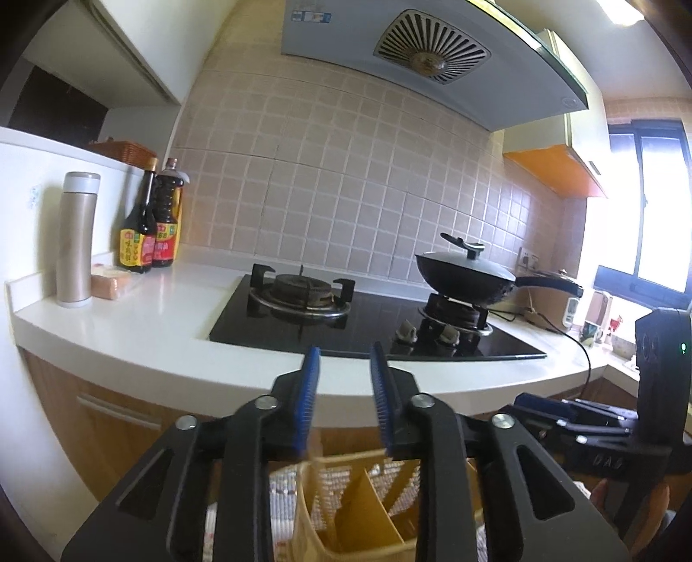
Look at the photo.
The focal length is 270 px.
- Find the depth of the spot at pixel [413, 232].
- 0.891 m
- Find the depth of the spot at pixel [401, 257].
- 0.901 m
- Find the depth of the spot at pixel [191, 456].
- 0.053 m
- Find the depth of the spot at pixel [530, 218].
- 1.017 m
- Find the depth of the spot at pixel [520, 163].
- 0.913 m
